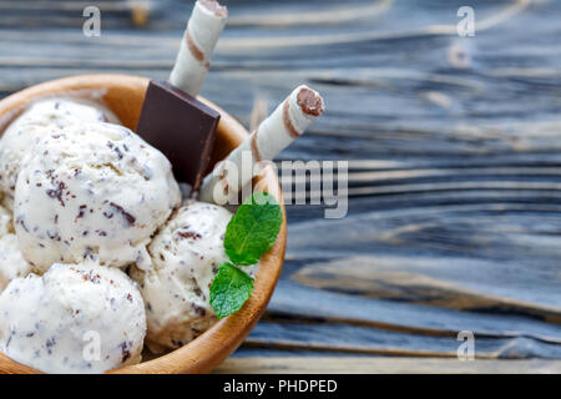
Determine whether the dark chocolate piece is narrower than 40 mm.

Yes

the striped wafer roll at [263, 144] how wide

Roughly 10 mm

How wide does the hand have to open to take the ice cream scoop at [92, 197]?

Roughly 49 mm

Estimate depth: the mint sprig at [244, 251].

Roughly 315 mm

Figure out the length of the dark chocolate piece.

Roughly 35 mm

